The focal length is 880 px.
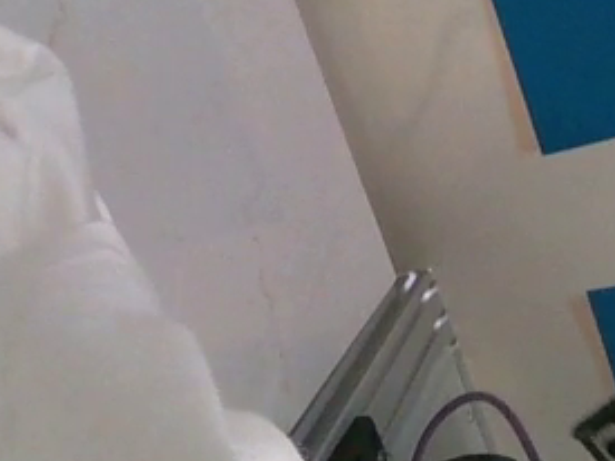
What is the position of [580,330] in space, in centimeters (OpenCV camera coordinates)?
(23.1, 8.4, 77.6)

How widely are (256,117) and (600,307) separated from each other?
359 millimetres

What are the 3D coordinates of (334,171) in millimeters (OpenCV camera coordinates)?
(19, -45, 674)

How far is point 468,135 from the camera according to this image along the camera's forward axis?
74.3 cm

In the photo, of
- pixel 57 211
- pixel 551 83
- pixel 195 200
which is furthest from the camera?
pixel 551 83

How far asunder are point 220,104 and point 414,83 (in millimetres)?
244

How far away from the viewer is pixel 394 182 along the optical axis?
78.4 cm

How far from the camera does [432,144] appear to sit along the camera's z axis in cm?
75.7

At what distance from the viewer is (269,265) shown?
56.2 cm

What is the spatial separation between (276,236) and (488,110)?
24.8 centimetres

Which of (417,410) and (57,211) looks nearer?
(57,211)

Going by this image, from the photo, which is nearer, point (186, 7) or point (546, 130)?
point (186, 7)

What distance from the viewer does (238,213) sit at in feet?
1.778

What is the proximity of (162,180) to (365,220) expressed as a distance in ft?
0.851

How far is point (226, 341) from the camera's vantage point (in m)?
0.502

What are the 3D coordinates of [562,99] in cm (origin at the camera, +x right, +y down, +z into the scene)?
(19.8, -10.3, 70.6)

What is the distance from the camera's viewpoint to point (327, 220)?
0.645 metres

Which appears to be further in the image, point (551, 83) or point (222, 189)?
point (551, 83)

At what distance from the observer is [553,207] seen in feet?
2.436

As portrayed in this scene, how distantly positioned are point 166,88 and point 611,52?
361 mm

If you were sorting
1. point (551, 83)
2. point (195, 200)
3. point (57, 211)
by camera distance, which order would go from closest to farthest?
point (57, 211) → point (195, 200) → point (551, 83)

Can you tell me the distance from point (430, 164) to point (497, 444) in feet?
0.903

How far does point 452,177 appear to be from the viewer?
0.762 metres
